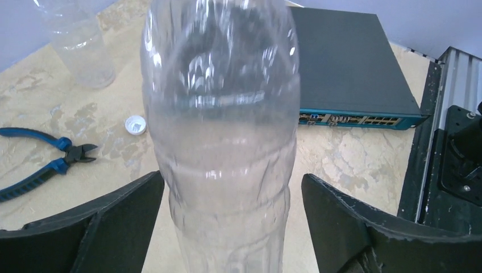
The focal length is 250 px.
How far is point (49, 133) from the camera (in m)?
0.385
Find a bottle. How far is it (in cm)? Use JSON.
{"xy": [74, 32], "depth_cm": 34.5}
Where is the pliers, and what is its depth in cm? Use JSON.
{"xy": [57, 167], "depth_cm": 33.7}
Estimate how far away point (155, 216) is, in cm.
13.7
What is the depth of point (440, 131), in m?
0.458
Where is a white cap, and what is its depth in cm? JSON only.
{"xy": [136, 126], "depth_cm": 40.5}
